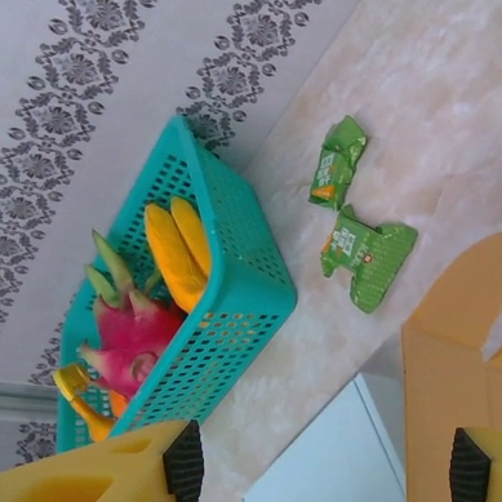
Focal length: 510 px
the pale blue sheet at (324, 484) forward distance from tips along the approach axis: 6 in
